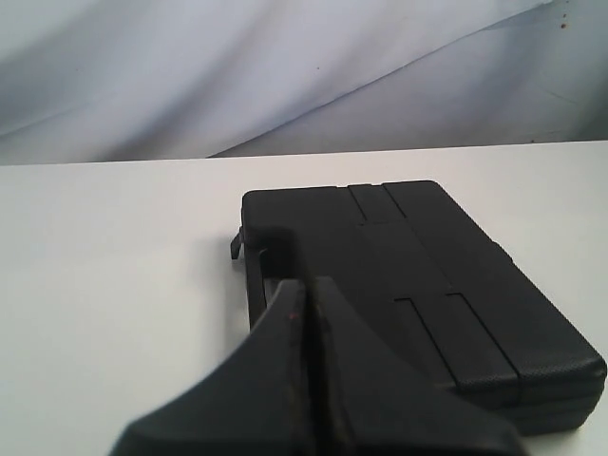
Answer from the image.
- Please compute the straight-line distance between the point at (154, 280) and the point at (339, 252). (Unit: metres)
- Somewhere around 0.184 m.
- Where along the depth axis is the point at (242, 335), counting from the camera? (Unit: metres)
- That's 0.383 m.
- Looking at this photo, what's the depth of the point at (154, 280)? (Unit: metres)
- 0.444 m, roughly.
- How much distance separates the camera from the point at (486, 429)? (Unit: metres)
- I'd estimate 0.054 m.
